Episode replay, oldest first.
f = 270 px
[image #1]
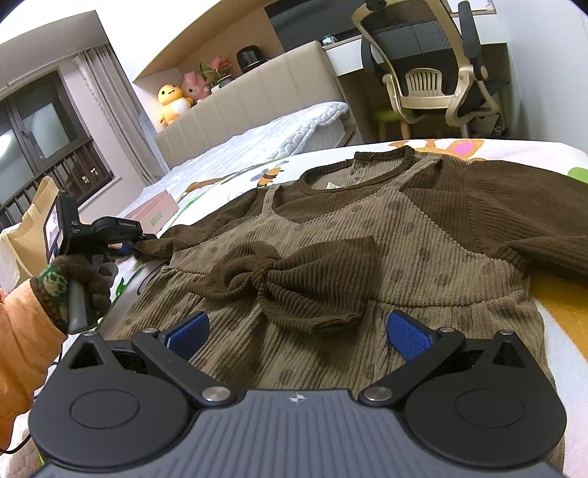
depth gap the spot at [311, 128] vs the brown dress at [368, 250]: 663 mm
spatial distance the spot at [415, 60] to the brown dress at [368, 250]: 1154 mm
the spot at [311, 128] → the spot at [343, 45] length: 602 mm
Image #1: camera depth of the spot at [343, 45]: 986 mm
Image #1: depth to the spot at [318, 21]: 1129 mm
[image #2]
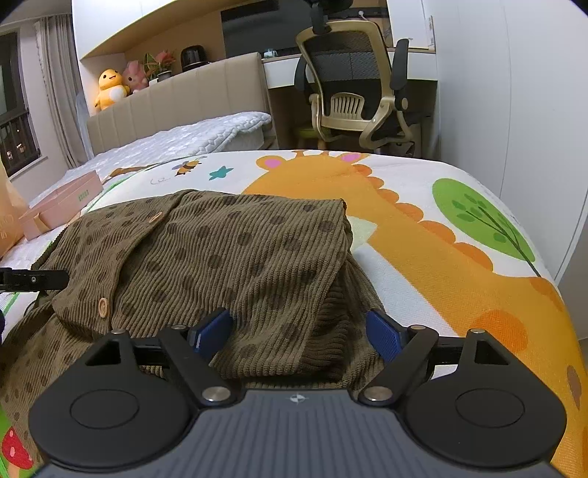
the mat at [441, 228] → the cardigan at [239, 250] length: 164 mm
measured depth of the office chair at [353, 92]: 1027 mm
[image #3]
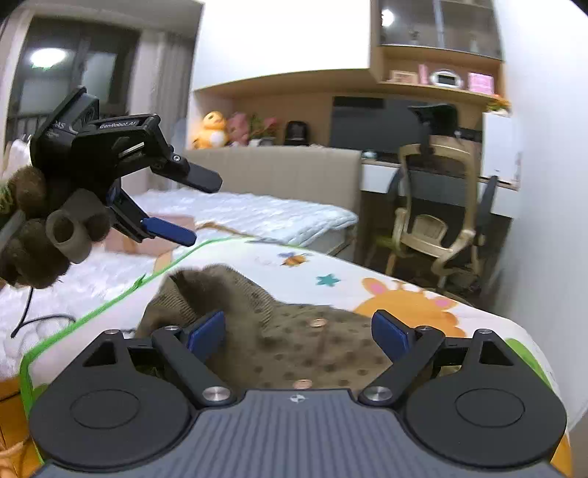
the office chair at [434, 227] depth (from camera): 1094 mm
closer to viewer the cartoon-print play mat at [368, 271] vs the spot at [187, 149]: The cartoon-print play mat at [368, 271]
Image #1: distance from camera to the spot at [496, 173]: 182 mm
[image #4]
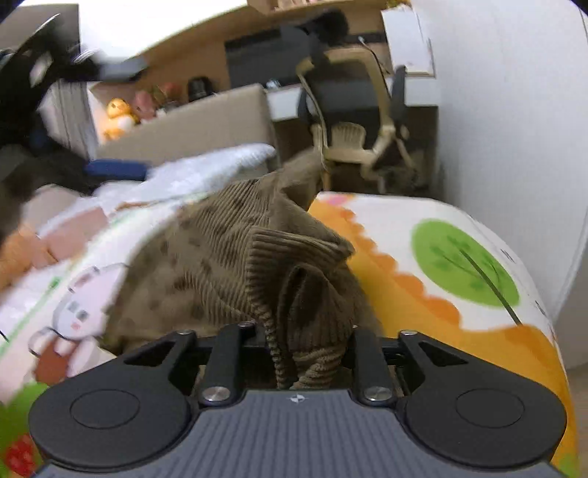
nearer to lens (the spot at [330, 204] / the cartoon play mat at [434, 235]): The cartoon play mat at [434, 235]
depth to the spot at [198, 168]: 979 mm
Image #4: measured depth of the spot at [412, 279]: 215 mm
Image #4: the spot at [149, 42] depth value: 1132 mm
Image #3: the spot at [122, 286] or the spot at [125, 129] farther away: The spot at [122, 286]
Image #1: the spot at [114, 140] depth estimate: 2049 mm
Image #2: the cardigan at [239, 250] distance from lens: 147 mm
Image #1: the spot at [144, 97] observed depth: 1604 mm
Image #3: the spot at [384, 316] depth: 125 mm
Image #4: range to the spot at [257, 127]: 1268 mm
